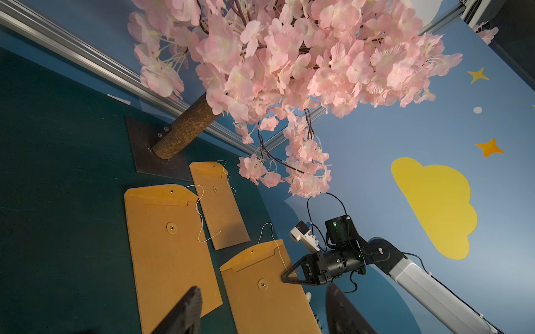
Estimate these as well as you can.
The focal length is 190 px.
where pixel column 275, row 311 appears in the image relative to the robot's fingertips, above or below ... below
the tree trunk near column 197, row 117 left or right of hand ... left
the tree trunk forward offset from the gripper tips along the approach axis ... 334 mm
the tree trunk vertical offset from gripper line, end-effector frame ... up by 25 mm
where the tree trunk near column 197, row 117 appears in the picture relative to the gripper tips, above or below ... above
